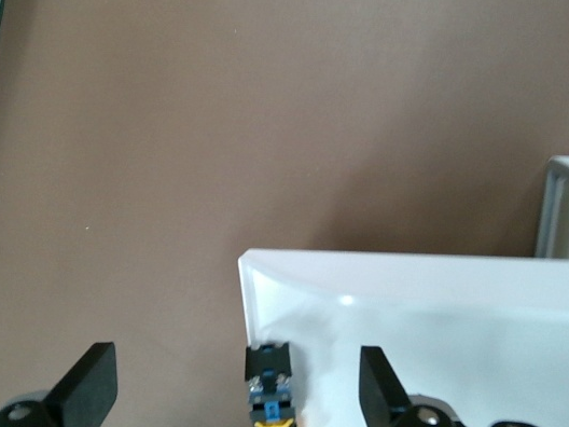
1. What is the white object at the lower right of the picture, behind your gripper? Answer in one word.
Tray
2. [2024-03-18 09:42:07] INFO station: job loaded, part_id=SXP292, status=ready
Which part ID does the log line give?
The log line gives the part ID SXP292.
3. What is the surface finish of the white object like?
Smooth and glossy, with no pattern
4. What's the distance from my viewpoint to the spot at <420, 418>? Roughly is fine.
11 centimetres
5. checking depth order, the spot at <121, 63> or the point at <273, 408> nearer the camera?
the point at <273, 408>
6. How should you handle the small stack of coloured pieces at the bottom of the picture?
Grip it gently from its sides so the pieces don't come apart.
